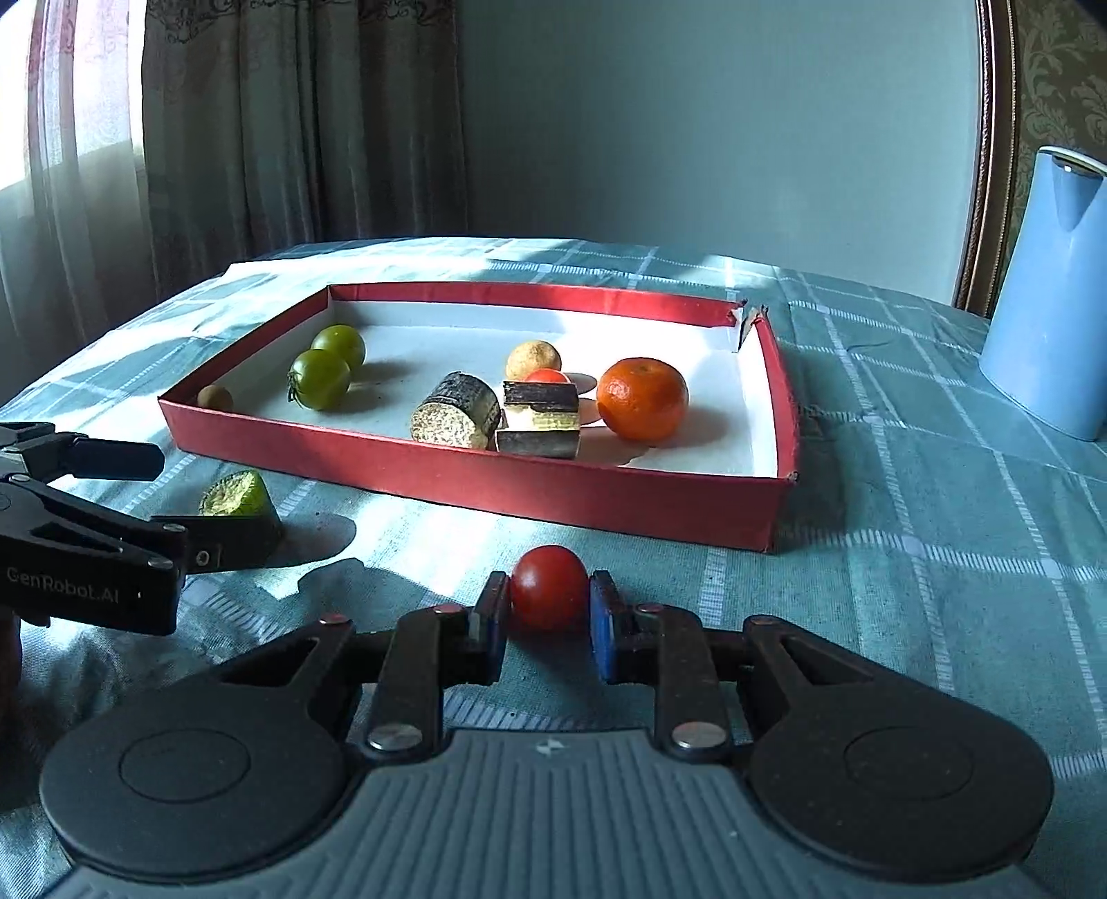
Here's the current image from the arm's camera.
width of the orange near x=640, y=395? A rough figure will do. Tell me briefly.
Approximately 4 cm.

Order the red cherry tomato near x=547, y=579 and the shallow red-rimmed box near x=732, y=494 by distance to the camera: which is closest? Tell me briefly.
The red cherry tomato is nearer the lens.

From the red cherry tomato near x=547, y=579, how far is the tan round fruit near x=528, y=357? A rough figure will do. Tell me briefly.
The distance is about 16 cm.

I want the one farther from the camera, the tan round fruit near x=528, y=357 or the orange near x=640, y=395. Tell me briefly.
The tan round fruit.

